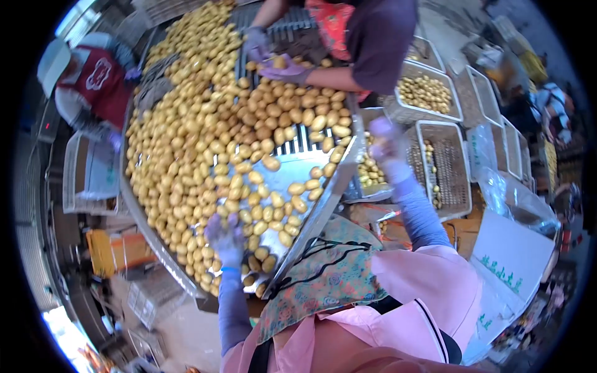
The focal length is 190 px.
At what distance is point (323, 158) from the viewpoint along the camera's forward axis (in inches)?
23.28

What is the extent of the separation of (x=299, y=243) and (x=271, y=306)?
26.5 centimetres

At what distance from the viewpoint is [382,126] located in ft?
1.046

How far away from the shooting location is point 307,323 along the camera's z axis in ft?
0.690

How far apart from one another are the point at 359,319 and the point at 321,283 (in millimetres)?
123

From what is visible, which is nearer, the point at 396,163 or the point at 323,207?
the point at 396,163

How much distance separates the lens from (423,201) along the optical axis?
0.374 m

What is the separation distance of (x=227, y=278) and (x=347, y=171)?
463mm

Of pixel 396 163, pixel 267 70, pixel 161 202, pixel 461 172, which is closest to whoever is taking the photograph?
pixel 396 163

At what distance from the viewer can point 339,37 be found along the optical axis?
15.16 inches

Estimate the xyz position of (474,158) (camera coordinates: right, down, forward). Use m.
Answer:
(1.447, -0.235, 1.125)

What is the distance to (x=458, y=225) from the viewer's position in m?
0.863

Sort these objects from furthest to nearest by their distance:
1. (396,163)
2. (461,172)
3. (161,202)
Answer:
(461,172) → (161,202) → (396,163)

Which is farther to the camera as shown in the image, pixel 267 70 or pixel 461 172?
pixel 461 172

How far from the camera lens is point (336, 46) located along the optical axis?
1.424ft

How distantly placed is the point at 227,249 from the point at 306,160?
0.366 meters

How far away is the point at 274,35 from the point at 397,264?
0.913 meters

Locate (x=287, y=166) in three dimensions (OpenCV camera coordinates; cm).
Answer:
(-5.3, -6.4, 59.7)

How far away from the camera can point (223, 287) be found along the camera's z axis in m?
0.445

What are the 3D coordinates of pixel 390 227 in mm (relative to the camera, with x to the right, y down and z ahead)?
(572, 279, 1173)

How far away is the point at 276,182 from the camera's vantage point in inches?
23.50

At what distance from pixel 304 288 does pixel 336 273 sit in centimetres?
5.9
